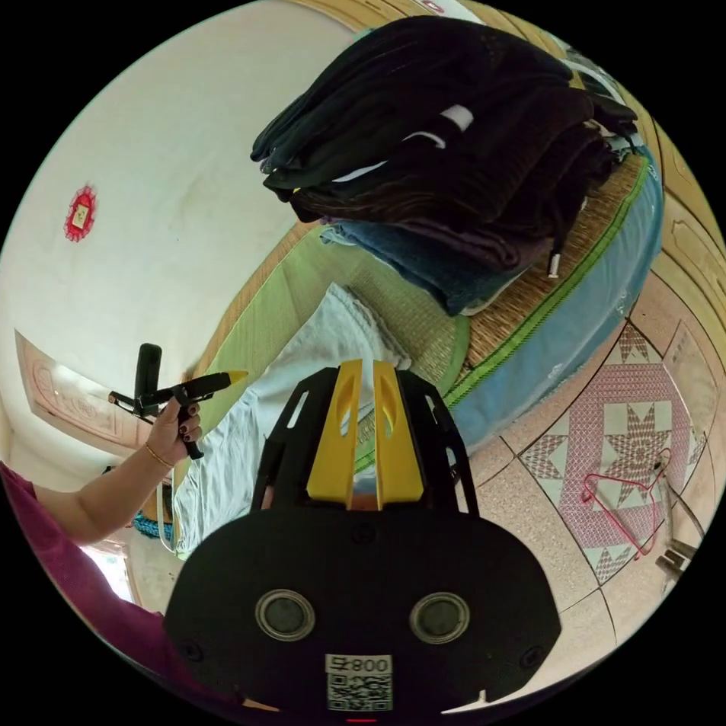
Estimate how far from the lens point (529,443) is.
641mm
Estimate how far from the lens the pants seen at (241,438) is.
488mm
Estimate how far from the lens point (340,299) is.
391mm
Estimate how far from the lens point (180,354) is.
1136mm
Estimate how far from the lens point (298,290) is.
582mm
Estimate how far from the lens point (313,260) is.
608mm
